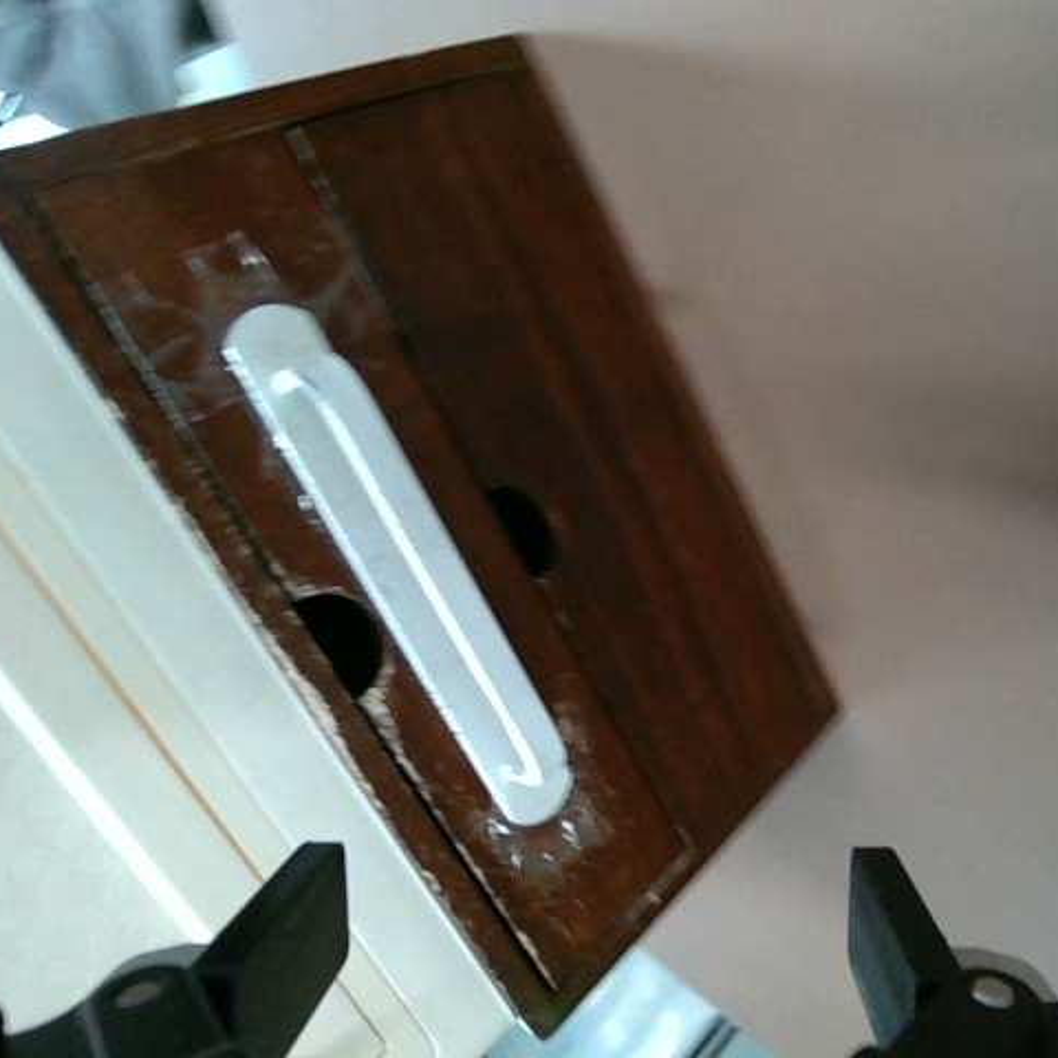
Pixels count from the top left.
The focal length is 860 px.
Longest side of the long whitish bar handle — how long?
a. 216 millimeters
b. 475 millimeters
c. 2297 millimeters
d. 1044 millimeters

a.

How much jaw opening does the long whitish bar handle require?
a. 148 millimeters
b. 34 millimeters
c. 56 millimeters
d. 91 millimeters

b.

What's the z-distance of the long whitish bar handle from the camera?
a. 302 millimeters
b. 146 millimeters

a.

